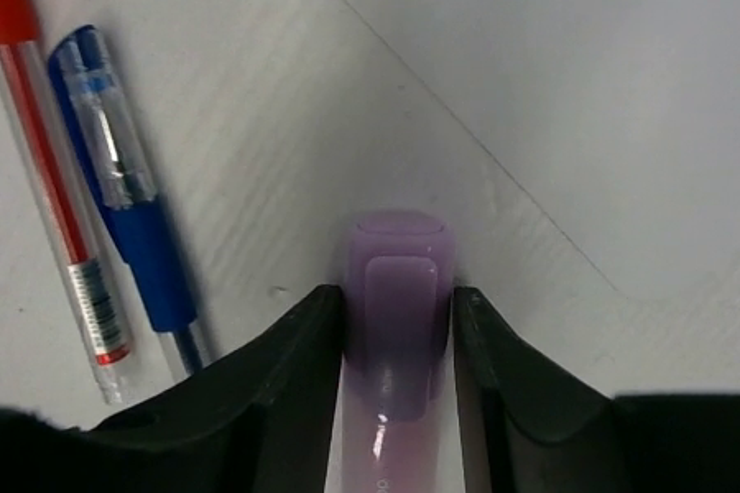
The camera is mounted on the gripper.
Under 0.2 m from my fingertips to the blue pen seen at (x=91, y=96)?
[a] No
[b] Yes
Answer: [b] Yes
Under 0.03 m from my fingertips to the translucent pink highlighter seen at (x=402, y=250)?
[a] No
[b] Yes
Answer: [b] Yes
